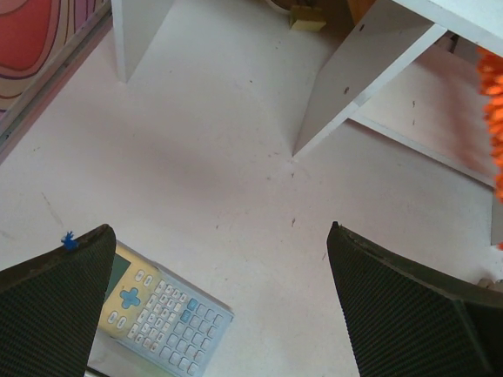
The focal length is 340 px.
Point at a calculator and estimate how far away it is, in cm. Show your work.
Pixel: (156, 313)
Edges: (135, 353), (179, 278)
Size in the image = sqrt((179 - 135)^2 + (353 - 278)^2) = 87 px
True size ≈ 8.2 cm
Distance from the camera = focal length * true size / size in the image = 340 * 8.2 / 87 = 32.0 cm
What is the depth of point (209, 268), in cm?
38.3
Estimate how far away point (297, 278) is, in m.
0.404
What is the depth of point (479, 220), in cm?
49.7
